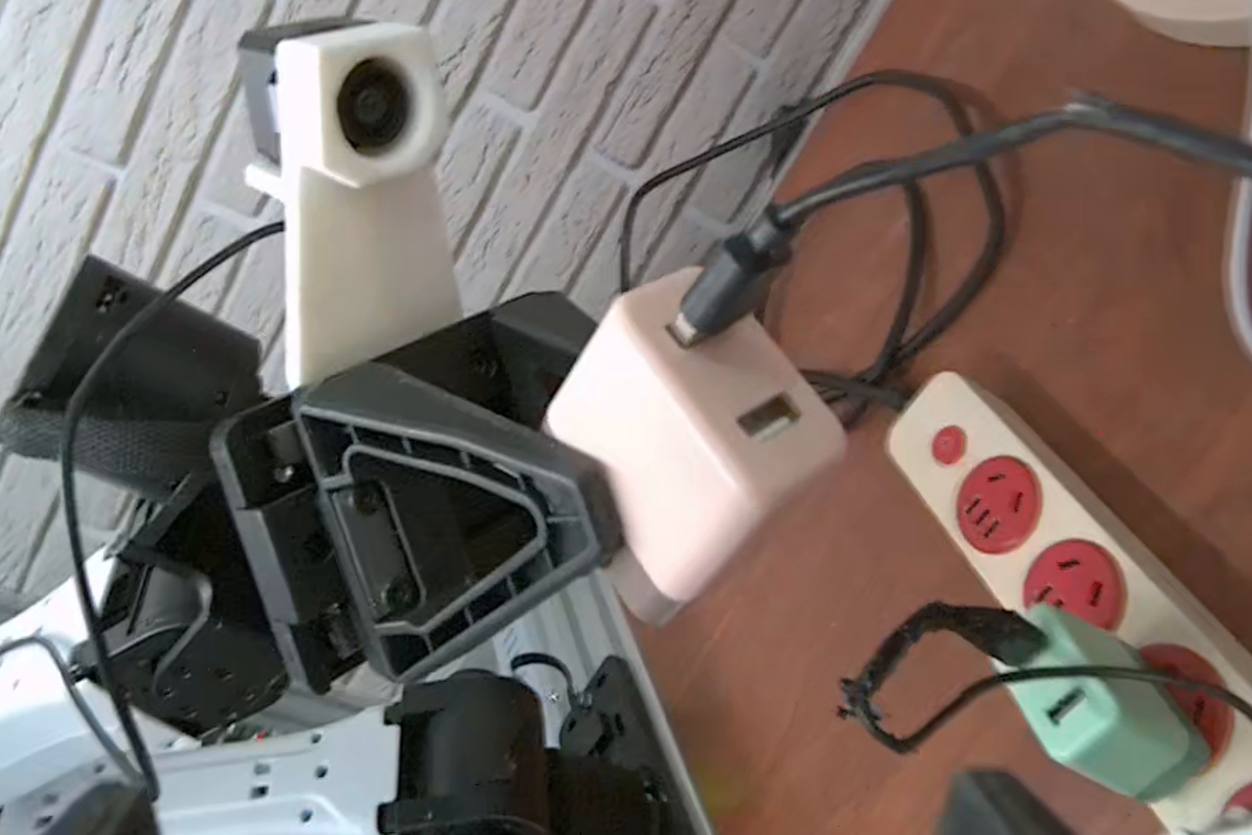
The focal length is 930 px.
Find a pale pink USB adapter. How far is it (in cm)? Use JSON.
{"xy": [704, 426], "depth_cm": 16.3}
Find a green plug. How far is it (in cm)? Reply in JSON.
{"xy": [1109, 729], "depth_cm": 25.5}
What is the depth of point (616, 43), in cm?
65.3
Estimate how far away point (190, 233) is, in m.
0.638
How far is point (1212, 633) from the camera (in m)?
0.289
